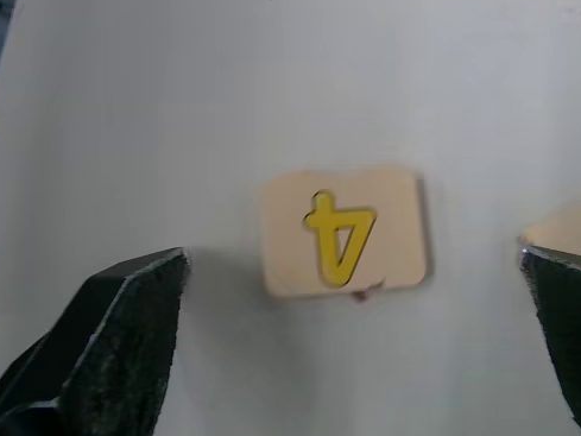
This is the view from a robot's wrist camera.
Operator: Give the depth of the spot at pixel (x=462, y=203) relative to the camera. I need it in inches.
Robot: 4.2 in
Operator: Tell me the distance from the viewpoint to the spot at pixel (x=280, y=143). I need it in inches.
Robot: 4.3 in
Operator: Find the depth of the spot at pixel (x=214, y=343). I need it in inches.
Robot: 3.9 in
